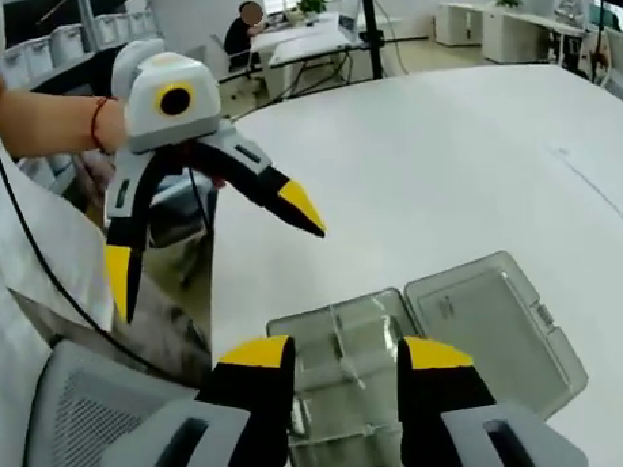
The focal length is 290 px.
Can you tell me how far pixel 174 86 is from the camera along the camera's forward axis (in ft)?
0.496

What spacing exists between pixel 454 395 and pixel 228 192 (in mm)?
452

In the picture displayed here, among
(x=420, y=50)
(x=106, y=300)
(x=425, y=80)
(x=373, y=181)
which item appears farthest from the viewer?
(x=420, y=50)

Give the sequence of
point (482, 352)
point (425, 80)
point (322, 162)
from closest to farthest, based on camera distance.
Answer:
point (482, 352)
point (322, 162)
point (425, 80)

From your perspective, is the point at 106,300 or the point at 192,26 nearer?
the point at 106,300

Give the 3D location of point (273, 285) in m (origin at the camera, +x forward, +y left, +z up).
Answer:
(0.317, 0.043, -0.059)

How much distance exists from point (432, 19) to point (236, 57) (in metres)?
3.327

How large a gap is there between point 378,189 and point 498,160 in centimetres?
20.5

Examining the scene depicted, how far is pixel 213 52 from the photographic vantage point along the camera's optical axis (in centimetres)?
375.0

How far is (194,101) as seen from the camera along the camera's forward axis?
0.170 m

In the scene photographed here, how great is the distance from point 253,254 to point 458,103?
0.521 meters

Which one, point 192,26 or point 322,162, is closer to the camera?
point 322,162

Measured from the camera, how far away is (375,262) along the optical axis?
306 millimetres

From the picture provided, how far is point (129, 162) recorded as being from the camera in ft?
0.587

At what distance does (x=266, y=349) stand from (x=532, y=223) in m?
0.344

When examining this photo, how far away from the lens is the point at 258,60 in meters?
2.950

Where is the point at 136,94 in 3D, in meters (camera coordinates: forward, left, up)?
(0.144, 0.116, 0.085)

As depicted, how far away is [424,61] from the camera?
2.912 metres

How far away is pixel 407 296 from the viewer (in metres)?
0.229

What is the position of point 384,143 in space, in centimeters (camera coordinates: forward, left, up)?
(46.2, -12.3, 15.4)

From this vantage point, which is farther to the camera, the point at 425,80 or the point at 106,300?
the point at 425,80

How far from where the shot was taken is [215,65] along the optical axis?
12.765 feet

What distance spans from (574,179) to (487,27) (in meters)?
3.705
